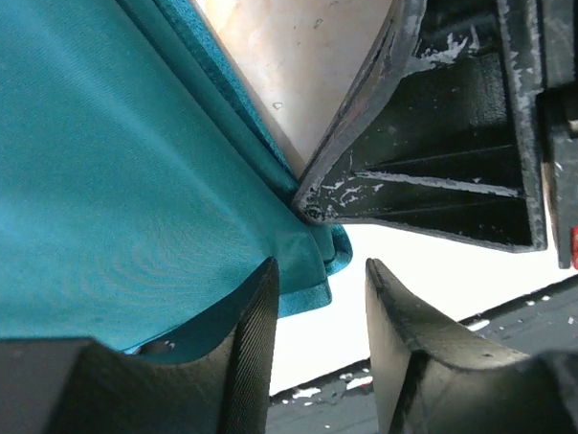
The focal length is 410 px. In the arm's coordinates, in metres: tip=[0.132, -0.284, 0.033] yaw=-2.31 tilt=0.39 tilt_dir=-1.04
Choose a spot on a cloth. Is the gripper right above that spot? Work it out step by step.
Cloth: pixel (102, 182)
Spot straight below the gripper: (319, 254)
Gap right in the image ≈ -0.076 m
Gap up in the image ≈ 0.030 m
Image right, in the arm's axes = (cos(yaw), sin(yaw)) = (cos(-2.31), sin(-2.31)) = (-0.674, -0.739)
Image up, in the arm's axes = (-sin(yaw), cos(yaw)) = (0.739, -0.674)
Move = gap right × image right + gap up × image up = -0.076 × (-0.674, -0.739) + 0.030 × (0.739, -0.674) = (0.073, 0.036) m
Goal = tip + move = (0.132, -0.284) + (0.073, 0.036) = (0.205, -0.248) m
Length of the move = √(0.073² + 0.036²) = 0.081 m
Lined up (within 0.02 m)? 0.081 ≥ 0.02, so no
